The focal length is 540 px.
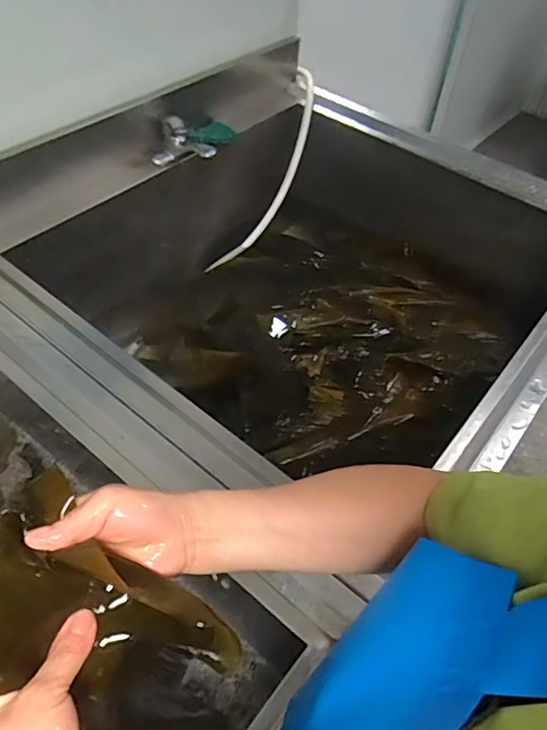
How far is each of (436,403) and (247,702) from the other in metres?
0.65

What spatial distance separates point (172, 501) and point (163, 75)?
993 mm

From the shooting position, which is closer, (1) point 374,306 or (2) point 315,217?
(1) point 374,306

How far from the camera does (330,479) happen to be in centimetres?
42.7

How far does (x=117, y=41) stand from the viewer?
1.02 m

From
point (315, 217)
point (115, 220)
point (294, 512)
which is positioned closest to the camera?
point (294, 512)

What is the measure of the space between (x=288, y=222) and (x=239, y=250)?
0.603 feet

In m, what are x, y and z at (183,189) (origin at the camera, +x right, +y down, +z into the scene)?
(-0.205, -0.397, 1.239)

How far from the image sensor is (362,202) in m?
1.35

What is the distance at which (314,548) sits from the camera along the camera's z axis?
405 mm

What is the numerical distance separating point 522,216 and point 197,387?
2.563ft

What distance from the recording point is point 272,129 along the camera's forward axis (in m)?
1.29

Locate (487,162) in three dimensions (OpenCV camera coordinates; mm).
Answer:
(460, -436, 1171)

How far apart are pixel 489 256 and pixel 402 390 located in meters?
0.40

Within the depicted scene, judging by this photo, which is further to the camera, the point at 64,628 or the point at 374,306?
the point at 374,306

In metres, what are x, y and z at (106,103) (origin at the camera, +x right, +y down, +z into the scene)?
(-0.345, -0.539, 1.129)

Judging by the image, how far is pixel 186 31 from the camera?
104.9 cm

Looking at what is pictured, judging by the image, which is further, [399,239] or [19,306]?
[399,239]

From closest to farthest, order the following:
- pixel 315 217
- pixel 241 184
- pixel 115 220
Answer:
pixel 115 220 → pixel 241 184 → pixel 315 217

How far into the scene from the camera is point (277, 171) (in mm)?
1350

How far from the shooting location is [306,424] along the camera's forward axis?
3.460ft

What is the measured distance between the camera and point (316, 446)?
1020 mm

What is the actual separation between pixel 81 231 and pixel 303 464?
2.247 ft
